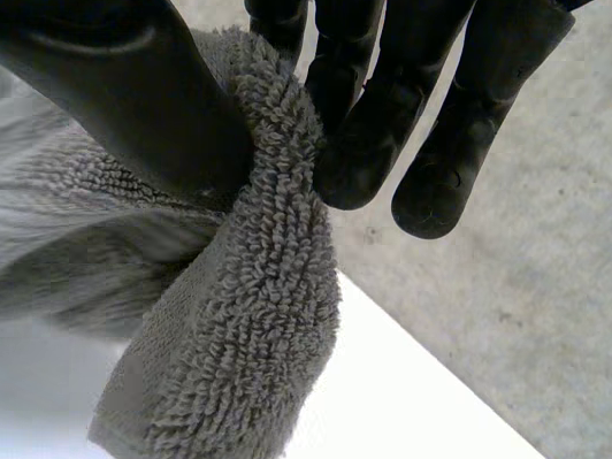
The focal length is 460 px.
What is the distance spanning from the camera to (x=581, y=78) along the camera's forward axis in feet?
1.705

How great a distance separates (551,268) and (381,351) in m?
0.227

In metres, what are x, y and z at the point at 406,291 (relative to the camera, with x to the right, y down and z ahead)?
(0.139, 0.087, 0.635)

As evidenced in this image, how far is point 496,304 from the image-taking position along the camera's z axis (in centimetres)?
58.4

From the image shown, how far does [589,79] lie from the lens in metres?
0.517

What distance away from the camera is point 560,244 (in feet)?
1.787

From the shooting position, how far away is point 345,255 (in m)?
0.669

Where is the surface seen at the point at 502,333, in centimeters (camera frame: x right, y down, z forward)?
(25.0, 13.2, 58.4)

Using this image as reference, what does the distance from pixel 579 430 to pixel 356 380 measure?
11.49 inches

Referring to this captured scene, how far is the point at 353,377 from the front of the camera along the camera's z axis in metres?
0.504

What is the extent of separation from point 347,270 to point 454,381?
20.7 centimetres

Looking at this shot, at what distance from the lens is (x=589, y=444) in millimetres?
552

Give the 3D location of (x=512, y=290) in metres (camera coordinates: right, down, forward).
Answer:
(0.257, 0.076, 0.574)

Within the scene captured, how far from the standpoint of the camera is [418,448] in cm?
46.6

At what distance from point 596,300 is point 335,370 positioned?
31.5 cm

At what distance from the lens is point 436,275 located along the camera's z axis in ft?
2.013

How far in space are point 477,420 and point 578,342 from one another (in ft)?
0.498

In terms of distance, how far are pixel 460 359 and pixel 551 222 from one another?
8.29 inches
